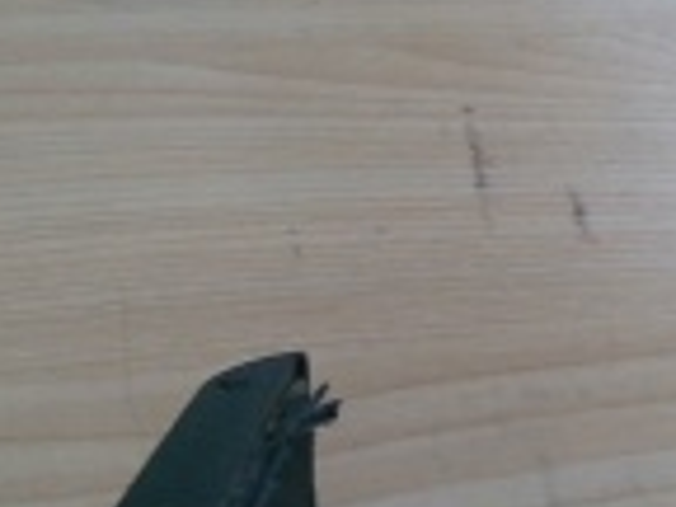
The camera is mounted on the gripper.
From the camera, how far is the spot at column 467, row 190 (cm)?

23.5 centimetres

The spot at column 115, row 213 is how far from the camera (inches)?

9.1 inches

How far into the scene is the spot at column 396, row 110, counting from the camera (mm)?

255 millimetres

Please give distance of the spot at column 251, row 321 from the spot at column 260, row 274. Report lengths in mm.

13 millimetres

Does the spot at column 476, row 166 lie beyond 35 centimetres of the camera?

no

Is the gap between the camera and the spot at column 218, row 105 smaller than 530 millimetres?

yes

